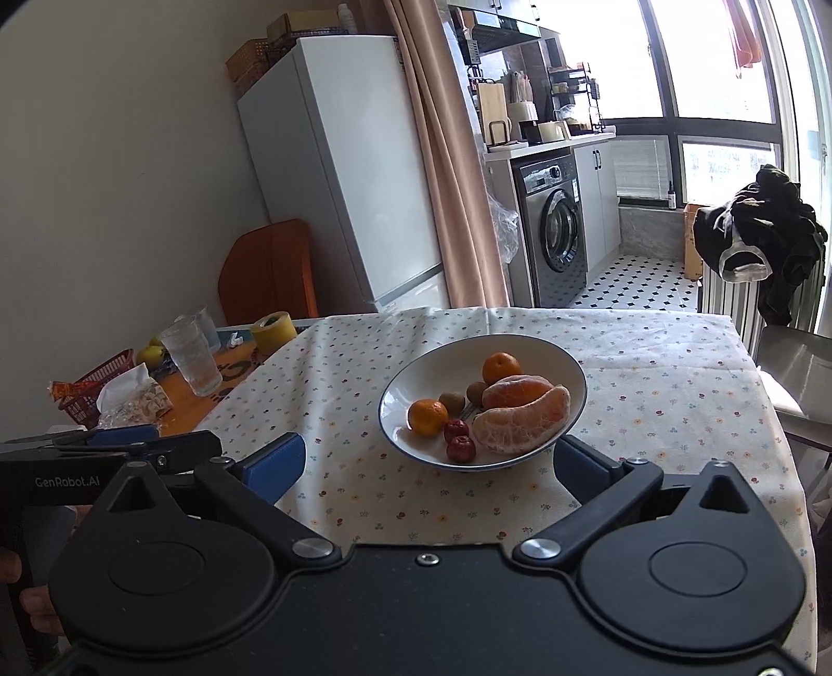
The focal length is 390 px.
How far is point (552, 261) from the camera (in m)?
1.864
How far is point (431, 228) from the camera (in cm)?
131.0
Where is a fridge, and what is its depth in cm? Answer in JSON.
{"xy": [327, 120], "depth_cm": 94.3}
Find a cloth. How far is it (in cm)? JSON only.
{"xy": [677, 395], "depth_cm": 33.7}
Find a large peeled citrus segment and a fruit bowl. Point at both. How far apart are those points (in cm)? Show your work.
Large peeled citrus segment: pixel (524, 428), depth ≈ 32.3 cm
Fruit bowl: pixel (452, 367), depth ≈ 44.8 cm
Offset across the image ≈ 7.2 cm
Depth offset = 44.8 - 32.3 = 12.5 cm
Distance = sqrt(offset across the image^2 + depth offset^2) = sqrt(7.2^2 + 12.5^2) = 14.4 cm
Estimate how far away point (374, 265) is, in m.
1.165
